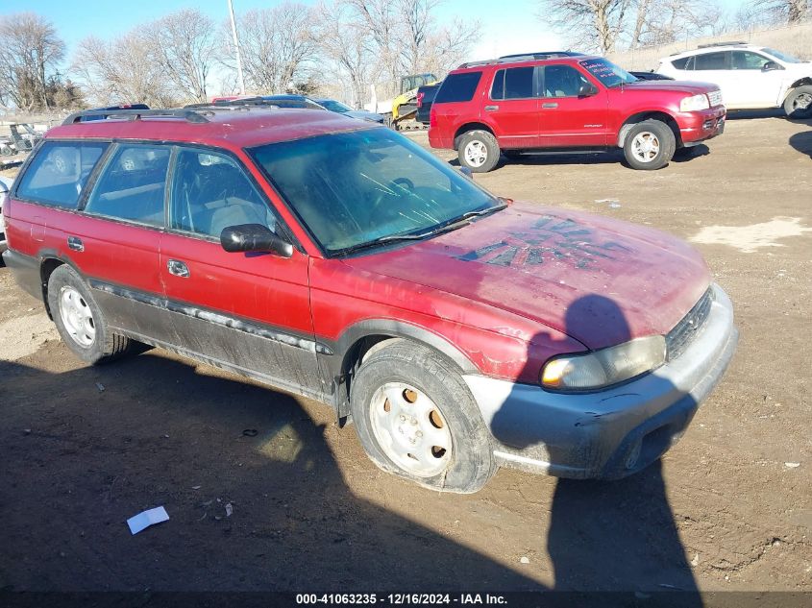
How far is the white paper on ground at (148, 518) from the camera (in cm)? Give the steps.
Edge pixels: (128, 527), (166, 511)
Real span ≈ 20.3 cm
Span in pixels = √((166 - 128)² + (527 - 511)²) = 41 px
Focal length ≈ 660 px
Depth = focal length · real span / span in pixels = 660 · 20.3 / 41 = 326.8 cm
